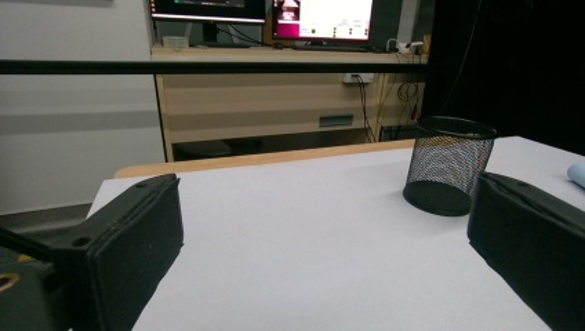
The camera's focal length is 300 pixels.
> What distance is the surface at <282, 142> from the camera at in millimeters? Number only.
2175
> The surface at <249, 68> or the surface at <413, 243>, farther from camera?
surface at <249, 68>
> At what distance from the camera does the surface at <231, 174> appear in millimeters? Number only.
428
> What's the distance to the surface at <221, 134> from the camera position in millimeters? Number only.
1500
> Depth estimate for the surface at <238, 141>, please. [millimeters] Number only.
2127
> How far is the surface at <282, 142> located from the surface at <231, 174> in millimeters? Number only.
1756
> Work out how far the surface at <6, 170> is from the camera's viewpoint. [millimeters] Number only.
1189
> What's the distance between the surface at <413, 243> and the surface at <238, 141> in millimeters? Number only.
1917
